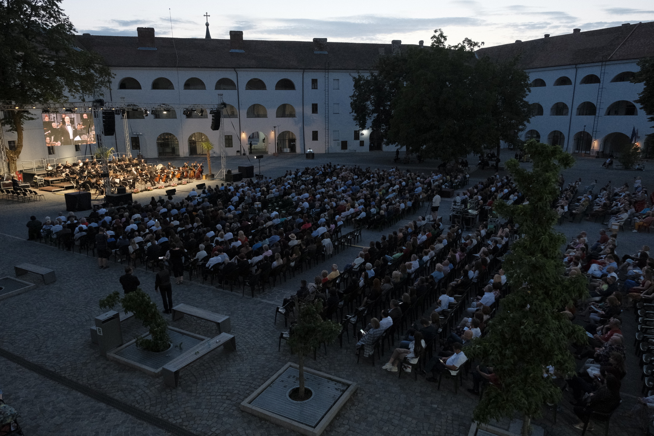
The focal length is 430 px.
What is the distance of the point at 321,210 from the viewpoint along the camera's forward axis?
17.7 metres

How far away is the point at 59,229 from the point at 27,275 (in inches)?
110

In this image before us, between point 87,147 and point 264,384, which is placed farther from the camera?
point 87,147

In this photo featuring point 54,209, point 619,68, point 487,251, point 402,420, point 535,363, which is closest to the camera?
point 535,363

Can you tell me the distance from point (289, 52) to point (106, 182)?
1109 inches

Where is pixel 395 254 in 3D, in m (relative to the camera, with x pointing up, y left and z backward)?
(-1.00, -1.90, -12.00)

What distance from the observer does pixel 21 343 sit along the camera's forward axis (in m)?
8.55

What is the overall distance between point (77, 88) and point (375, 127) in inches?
903

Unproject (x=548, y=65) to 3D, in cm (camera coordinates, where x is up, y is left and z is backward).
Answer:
(1443, -2095, -4094)

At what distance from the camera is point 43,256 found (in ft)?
46.5

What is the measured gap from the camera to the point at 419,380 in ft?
24.2

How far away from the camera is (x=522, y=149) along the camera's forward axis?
4.76m

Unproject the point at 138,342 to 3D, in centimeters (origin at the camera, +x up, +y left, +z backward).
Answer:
(-233, 352, -809)

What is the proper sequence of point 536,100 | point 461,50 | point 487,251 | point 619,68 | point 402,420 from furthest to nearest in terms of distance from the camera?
1. point 536,100
2. point 619,68
3. point 461,50
4. point 487,251
5. point 402,420

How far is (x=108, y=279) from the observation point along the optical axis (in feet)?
39.6

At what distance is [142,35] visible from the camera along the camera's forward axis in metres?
41.2

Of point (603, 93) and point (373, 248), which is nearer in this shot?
point (373, 248)

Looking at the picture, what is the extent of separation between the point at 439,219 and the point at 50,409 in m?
12.4

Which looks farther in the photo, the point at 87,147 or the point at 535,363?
the point at 87,147

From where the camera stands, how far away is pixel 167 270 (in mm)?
10125

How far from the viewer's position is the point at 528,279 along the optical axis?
14.1 ft

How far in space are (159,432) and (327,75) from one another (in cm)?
4282

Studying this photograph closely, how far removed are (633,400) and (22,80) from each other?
29.8 metres
